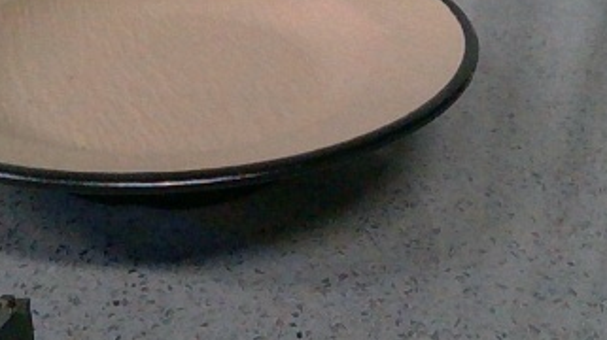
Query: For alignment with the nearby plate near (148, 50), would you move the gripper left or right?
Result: left
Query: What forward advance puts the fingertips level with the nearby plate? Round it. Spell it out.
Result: twenty-two centimetres
